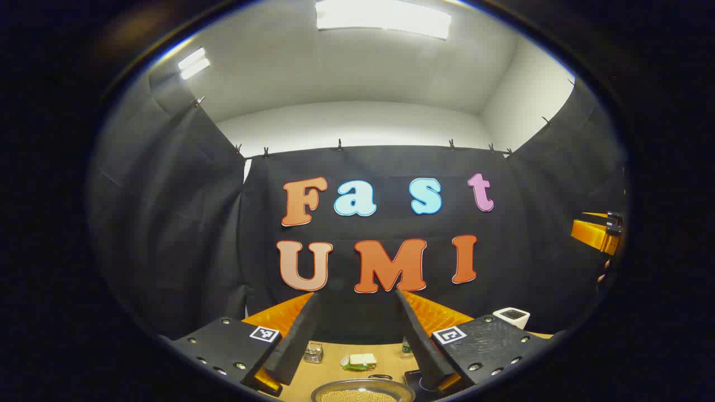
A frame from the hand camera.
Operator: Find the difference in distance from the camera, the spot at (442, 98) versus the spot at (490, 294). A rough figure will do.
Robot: 1205 mm.
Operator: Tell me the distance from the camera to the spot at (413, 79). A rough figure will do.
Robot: 1623 mm.
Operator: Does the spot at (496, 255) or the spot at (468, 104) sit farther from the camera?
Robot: The spot at (468, 104).
